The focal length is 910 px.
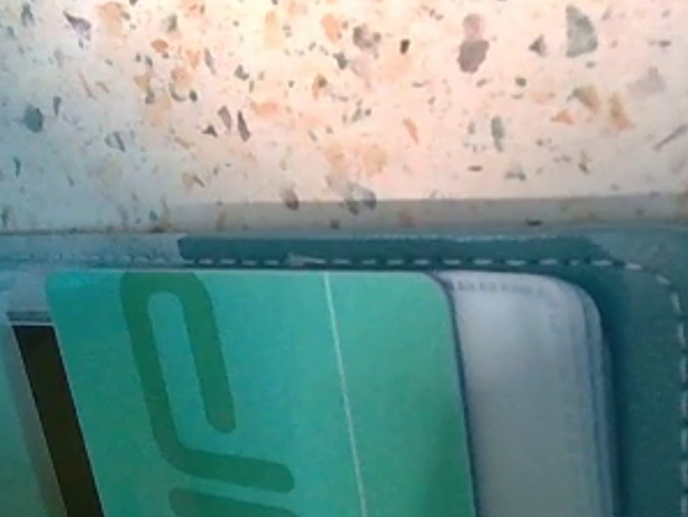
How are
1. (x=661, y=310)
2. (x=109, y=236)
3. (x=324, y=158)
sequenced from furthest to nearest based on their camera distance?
(x=109, y=236) → (x=324, y=158) → (x=661, y=310)

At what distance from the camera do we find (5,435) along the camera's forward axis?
4.81 inches

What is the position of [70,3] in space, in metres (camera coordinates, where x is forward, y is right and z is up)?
(0.109, -0.031, 0.029)

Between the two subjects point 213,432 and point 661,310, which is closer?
point 661,310

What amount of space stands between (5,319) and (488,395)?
67 millimetres

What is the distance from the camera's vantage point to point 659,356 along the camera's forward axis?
70 mm

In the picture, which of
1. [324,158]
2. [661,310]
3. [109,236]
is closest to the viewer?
[661,310]

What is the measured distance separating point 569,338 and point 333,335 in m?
0.023

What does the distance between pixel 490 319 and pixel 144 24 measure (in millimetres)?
53

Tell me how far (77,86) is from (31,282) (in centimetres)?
2.4

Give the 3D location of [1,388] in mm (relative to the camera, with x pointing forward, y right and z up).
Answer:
(120, -45, -17)

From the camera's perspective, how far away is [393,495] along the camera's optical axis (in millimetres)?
85

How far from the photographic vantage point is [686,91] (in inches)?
2.70

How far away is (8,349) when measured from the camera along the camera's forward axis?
0.382 feet

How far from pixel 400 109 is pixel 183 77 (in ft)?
0.091

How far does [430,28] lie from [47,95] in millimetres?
55

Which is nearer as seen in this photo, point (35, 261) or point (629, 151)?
point (629, 151)

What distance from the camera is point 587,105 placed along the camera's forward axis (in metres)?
0.074

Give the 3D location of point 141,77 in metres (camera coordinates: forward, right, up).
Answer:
(0.104, -0.022, 0.020)

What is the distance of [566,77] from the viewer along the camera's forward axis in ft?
0.244

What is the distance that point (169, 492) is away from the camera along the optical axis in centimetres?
10.4

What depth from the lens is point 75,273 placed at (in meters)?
0.105
